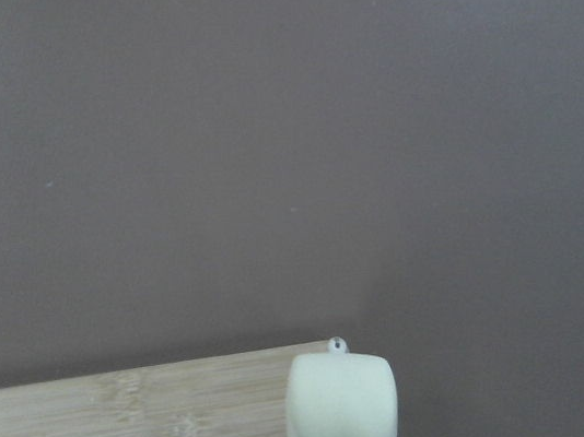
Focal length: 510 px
### depth from camera for pixel column 70, row 317
Options: 11 centimetres | 5 centimetres | 3 centimetres | 23 centimetres
23 centimetres

### depth from camera for pixel column 206, row 119
Options: 16 centimetres | 25 centimetres | 11 centimetres
25 centimetres

### depth from camera for pixel column 561, row 83
Options: 26 centimetres | 41 centimetres
26 centimetres

### depth from camera for pixel column 77, row 28
Options: 12 centimetres | 56 centimetres | 6 centimetres | 26 centimetres
26 centimetres

